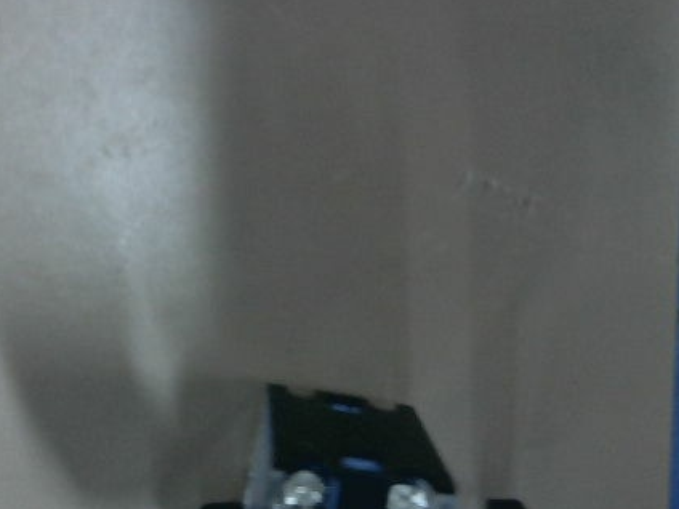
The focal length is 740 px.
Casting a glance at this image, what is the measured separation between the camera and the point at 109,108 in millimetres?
124

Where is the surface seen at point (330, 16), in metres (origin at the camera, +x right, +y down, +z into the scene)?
(-0.002, -0.039, 0.123)

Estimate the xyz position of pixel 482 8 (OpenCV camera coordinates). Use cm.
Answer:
(2.4, -4.1, 12.5)

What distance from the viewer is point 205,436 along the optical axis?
0.145m

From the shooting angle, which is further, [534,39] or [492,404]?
[492,404]

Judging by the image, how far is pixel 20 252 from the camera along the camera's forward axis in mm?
130

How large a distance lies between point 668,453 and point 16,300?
0.134 meters

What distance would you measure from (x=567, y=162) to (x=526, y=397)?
0.047m

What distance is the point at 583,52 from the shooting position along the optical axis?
12.9 centimetres

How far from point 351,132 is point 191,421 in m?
0.064

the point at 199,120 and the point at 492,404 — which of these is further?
the point at 492,404

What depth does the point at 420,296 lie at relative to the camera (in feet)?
0.461

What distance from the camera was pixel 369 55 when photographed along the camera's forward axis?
0.126m

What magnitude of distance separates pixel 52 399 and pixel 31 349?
11 millimetres

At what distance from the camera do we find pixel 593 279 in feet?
0.469

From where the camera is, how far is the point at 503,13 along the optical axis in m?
0.126

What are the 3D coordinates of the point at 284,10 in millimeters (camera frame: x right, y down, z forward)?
(-9, -40, 122)

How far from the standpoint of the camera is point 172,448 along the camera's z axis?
0.146m

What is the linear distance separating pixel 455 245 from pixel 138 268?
0.191 ft

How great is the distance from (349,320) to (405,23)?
0.177 feet
